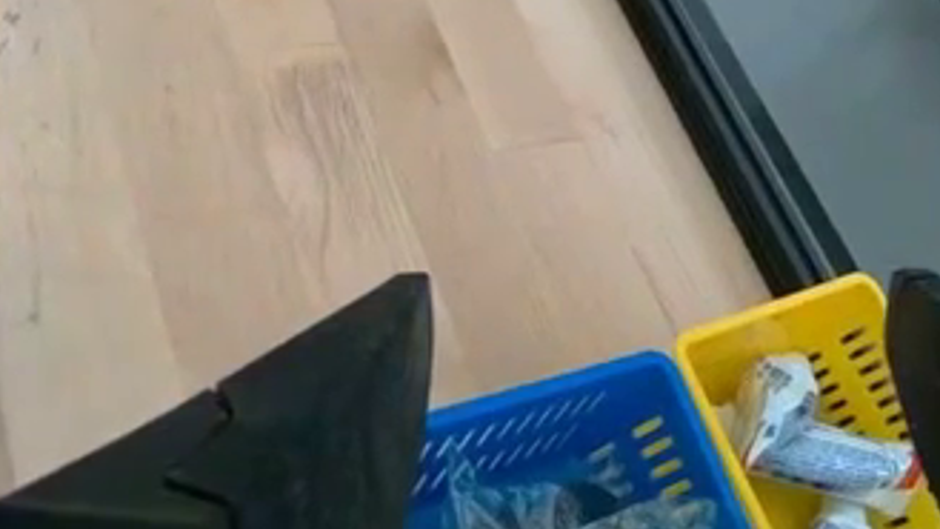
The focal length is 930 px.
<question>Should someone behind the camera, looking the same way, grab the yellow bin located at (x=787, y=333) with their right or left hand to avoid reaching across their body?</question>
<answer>right</answer>
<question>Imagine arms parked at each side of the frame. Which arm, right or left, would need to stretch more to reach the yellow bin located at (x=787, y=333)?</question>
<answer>left</answer>
